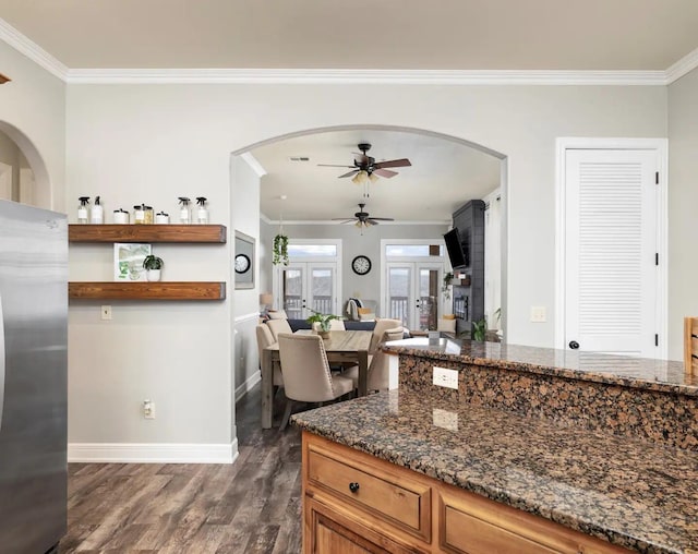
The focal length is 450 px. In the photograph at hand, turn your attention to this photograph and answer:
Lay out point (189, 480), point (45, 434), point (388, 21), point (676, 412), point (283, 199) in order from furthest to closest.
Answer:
point (283, 199) → point (189, 480) → point (388, 21) → point (45, 434) → point (676, 412)

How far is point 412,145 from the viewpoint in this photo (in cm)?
484

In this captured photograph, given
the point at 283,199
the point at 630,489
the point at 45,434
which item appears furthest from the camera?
the point at 283,199

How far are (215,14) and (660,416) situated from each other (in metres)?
2.71

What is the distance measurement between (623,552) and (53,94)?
12.7ft

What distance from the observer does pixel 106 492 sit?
111 inches

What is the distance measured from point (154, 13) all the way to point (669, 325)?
12.4 ft

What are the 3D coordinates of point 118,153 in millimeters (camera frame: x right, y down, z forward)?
(-1670, -896, 3260)

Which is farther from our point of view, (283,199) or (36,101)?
(283,199)

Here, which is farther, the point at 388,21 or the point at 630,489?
the point at 388,21

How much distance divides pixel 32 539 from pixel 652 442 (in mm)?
2409

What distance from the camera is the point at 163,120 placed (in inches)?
128

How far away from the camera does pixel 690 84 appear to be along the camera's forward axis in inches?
114

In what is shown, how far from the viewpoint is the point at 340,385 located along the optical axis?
12.9ft

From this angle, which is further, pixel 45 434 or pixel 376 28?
pixel 376 28

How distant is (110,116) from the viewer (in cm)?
326

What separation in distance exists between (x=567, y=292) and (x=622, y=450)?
2.18 meters

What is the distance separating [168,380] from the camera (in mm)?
3264

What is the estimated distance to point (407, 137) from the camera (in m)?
4.56

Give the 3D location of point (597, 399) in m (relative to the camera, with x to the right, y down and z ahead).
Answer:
(0.73, 0.36, 1.33)

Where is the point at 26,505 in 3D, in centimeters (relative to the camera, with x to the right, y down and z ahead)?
(-136, 97, 191)

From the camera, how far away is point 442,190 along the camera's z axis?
712 cm

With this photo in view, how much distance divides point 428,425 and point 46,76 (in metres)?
3.36
